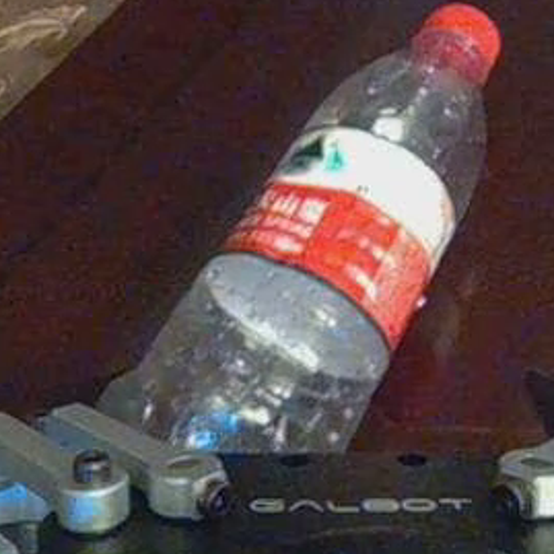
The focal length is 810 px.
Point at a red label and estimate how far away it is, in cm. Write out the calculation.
Position in the image: (324, 231)
Opposite edges: (257, 201), (418, 298)
Size in the image = √((418 - 257)² + (298 - 201)²) = 188 px
Physical size ≈ 5.8 cm
Depth = focal length · physical size / size in the image = 810 · 5.8 / 188 = 25.0 cm
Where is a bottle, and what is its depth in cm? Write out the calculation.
Position in the image: (270, 359)
Opposite edges: (264, 190), (415, 304)
Size in the image = √((415 - 264)² + (304 - 190)²) = 189 px
Physical size ≈ 5.9 cm
Depth = focal length · physical size / size in the image = 810 · 5.9 / 189 = 25.3 cm
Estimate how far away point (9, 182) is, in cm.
37.3
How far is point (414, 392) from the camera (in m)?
0.274
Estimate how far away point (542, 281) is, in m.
0.292
